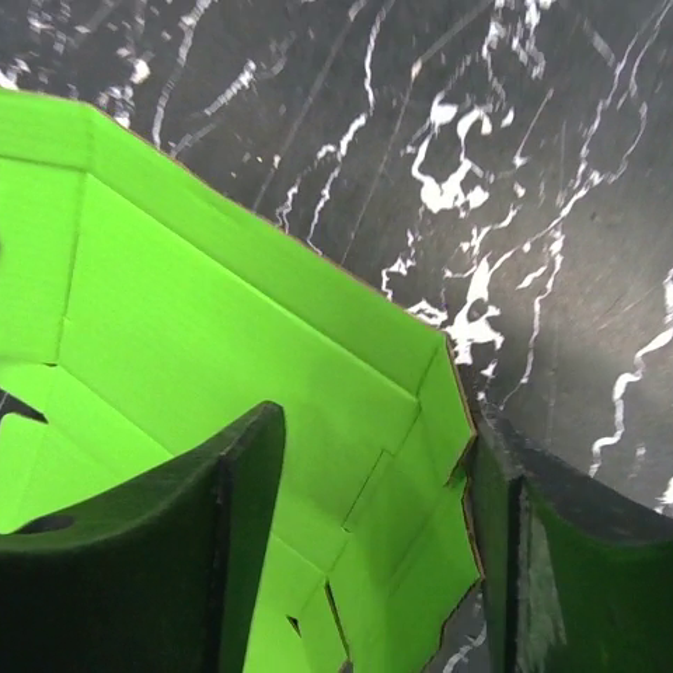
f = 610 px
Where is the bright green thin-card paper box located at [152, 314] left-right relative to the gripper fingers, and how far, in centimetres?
7 centimetres left
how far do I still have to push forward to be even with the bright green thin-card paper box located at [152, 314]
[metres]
about 0.05 metres
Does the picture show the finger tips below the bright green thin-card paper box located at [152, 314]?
yes
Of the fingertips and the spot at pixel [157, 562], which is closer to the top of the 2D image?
the fingertips
